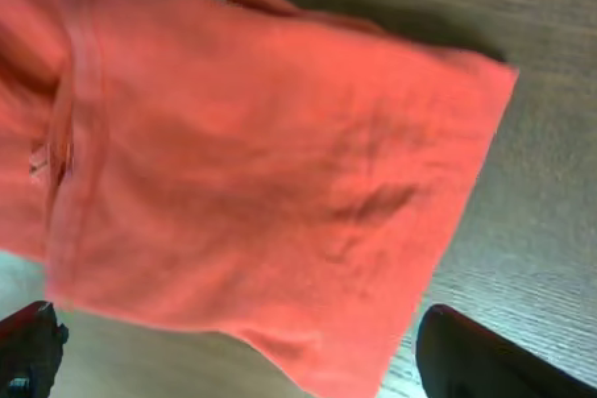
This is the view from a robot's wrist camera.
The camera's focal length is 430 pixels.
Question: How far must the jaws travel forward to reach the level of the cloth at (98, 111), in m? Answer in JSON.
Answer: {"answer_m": 0.140}

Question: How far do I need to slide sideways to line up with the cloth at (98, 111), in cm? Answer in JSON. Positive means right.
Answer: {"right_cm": -7.3}

